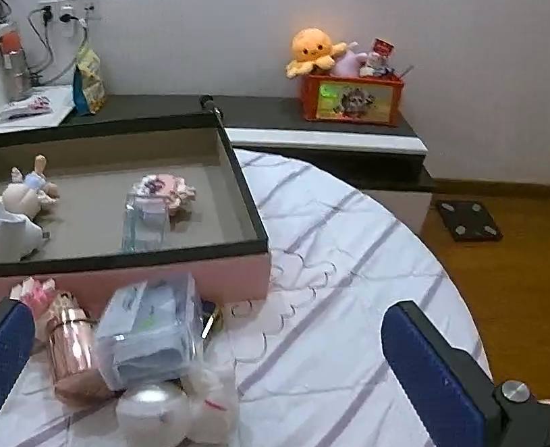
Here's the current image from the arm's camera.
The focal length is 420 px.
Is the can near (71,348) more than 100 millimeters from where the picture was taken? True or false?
true
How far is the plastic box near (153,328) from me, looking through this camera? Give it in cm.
21.3 centimeters
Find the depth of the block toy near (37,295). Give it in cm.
24.7 centimeters
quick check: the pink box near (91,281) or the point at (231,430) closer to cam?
the point at (231,430)
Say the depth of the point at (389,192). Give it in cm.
130.9 centimeters
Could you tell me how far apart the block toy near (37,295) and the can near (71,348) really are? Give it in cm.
4.9 centimeters
